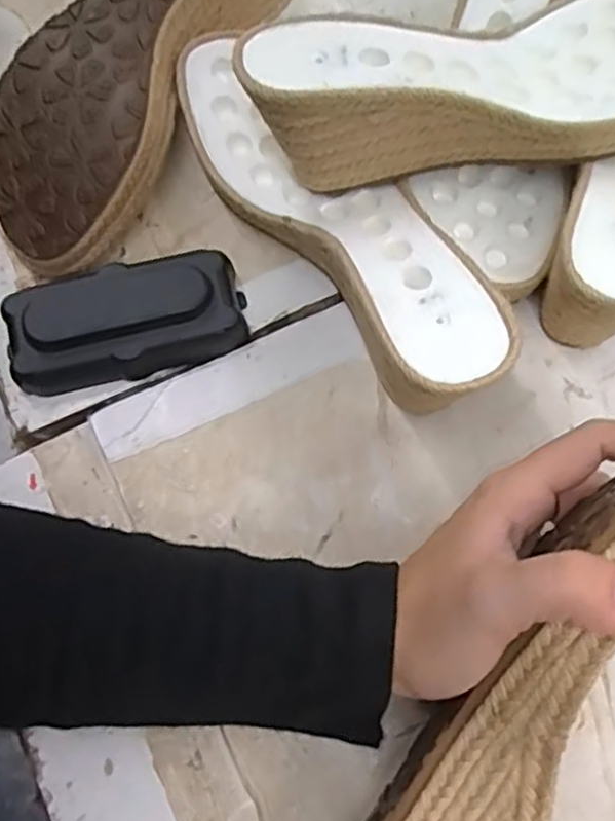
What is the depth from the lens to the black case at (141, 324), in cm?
34.8
